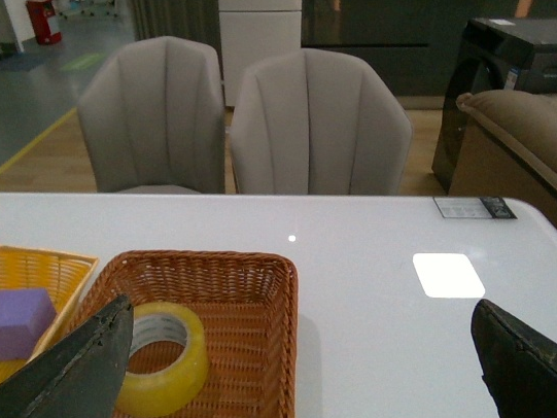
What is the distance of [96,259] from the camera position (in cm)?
54.6

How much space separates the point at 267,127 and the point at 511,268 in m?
0.637

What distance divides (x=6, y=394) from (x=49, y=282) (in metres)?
0.565

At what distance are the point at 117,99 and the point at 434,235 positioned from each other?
96.4 centimetres

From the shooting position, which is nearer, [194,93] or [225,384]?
[225,384]

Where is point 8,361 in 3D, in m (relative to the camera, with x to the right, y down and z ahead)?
(-0.317, 0.180, 0.467)

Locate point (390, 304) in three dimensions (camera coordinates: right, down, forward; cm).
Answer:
(15.6, 13.3, 57.1)

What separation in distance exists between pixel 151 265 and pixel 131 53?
84.7 cm

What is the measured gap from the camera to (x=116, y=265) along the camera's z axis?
0.525 meters

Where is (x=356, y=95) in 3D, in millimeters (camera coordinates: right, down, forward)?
(196, -285, 1040)

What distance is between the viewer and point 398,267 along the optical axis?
648 mm

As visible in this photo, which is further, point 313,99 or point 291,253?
point 313,99

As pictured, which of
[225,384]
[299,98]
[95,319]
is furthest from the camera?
[299,98]

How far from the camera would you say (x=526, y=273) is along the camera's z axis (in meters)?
0.648

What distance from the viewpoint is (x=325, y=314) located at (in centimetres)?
54.2

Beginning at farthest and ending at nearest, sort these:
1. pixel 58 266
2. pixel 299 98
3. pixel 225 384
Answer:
pixel 299 98 → pixel 58 266 → pixel 225 384

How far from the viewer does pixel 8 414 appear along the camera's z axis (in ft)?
0.201

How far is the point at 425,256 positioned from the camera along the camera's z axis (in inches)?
26.64

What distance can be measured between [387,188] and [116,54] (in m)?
0.849

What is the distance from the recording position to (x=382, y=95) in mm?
1032

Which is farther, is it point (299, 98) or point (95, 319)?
point (299, 98)

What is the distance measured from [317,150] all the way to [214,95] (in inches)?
12.71

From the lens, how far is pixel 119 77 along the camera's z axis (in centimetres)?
118.2
